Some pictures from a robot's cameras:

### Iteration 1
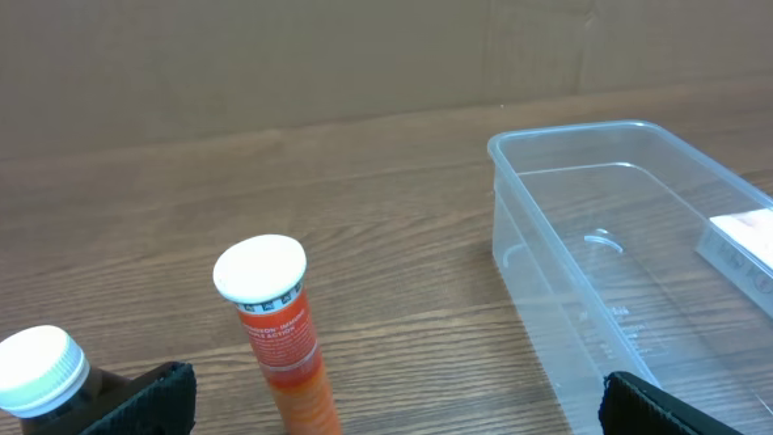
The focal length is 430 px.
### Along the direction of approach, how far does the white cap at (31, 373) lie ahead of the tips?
0.047 meters

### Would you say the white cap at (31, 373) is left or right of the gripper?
left


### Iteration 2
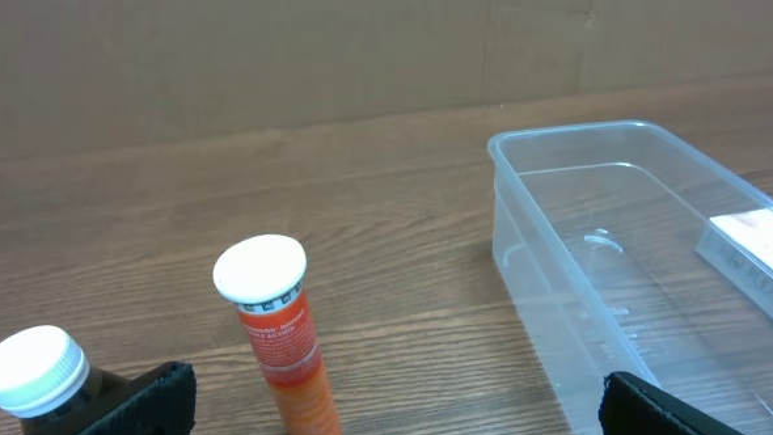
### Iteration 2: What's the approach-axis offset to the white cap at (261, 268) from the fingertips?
0.063 meters

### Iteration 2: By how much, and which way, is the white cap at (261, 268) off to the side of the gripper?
left: 0.049 meters

